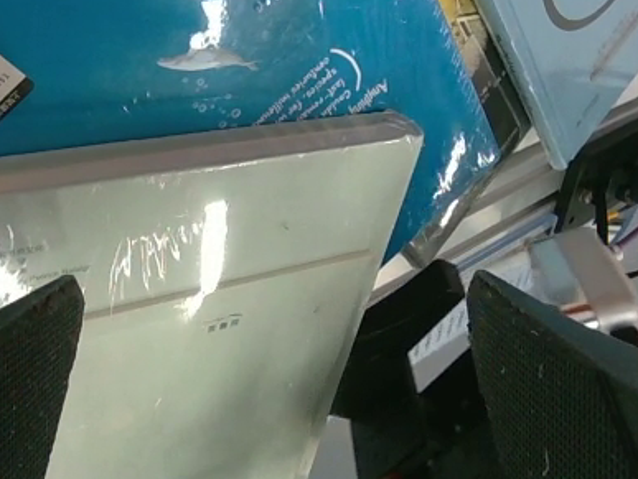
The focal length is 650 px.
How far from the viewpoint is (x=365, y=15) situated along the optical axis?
188 mm

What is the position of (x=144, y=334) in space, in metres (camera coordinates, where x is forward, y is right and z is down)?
(0.192, -0.052, 0.028)

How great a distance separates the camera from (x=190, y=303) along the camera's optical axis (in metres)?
0.195

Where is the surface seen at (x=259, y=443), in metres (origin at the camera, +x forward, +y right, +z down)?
(0.270, -0.025, 0.084)

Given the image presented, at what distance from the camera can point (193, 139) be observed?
17.7 cm

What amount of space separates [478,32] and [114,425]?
0.702 ft

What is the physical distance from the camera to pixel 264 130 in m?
0.189

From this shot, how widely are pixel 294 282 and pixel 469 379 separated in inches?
4.54

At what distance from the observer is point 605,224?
1.648 feet

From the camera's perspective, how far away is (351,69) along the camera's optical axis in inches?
7.82

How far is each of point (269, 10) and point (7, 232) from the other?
88 mm

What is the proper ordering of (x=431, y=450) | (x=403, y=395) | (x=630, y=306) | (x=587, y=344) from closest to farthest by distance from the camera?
(x=587, y=344) → (x=630, y=306) → (x=431, y=450) → (x=403, y=395)

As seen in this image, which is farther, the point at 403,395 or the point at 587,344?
the point at 403,395

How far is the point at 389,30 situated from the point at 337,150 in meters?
0.042

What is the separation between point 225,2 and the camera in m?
0.161

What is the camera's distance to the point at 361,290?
0.241 m

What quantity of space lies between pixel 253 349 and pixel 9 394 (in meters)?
0.124

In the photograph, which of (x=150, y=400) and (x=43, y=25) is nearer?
(x=43, y=25)

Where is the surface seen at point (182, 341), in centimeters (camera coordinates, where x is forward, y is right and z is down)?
(20.3, -4.3, 3.2)

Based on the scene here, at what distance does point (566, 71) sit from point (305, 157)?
195 mm

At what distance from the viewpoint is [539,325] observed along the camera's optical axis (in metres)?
0.111

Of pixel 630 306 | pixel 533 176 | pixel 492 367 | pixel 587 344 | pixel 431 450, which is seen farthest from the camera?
pixel 533 176

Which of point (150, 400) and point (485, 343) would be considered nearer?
point (485, 343)
